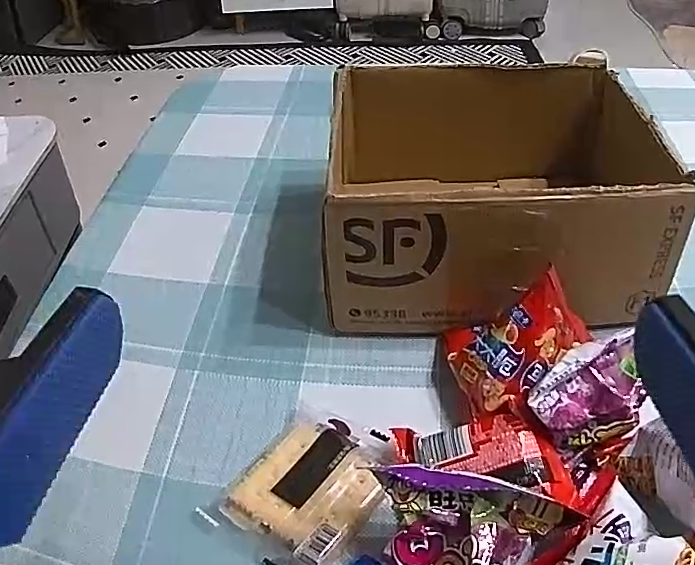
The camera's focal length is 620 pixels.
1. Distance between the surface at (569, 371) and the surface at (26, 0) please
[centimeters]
214.9 centimeters.
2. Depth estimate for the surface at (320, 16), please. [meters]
1.836 meters.
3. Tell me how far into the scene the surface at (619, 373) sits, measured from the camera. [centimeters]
27.2 centimeters.
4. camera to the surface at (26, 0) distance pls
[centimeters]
176.1 centimeters.
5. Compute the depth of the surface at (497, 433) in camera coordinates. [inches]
10.6 inches.
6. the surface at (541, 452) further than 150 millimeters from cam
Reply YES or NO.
YES.
